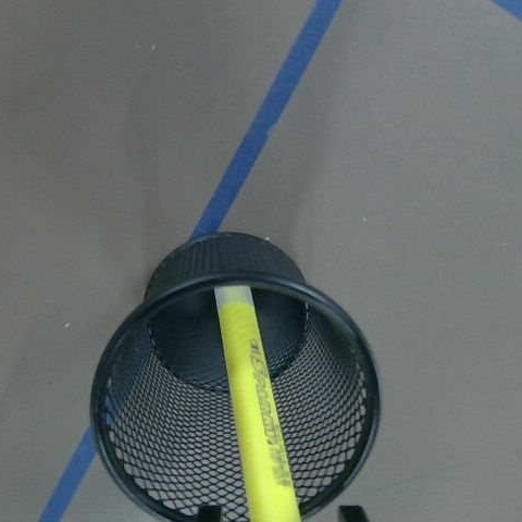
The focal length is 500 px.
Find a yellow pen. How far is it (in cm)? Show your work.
Location: (257, 425)
Opposite edges: (233, 408), (274, 401)
Size in pixels = √((274 - 233)² + (408 - 401)²) = 42 px
Physical size ≈ 1.4 cm
Distance from the camera = focal length × physical size / size in pixels = 500 × 1.4 / 42 = 16.7 cm
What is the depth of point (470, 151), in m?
0.240
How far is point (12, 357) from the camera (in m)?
0.247
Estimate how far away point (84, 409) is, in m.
0.255
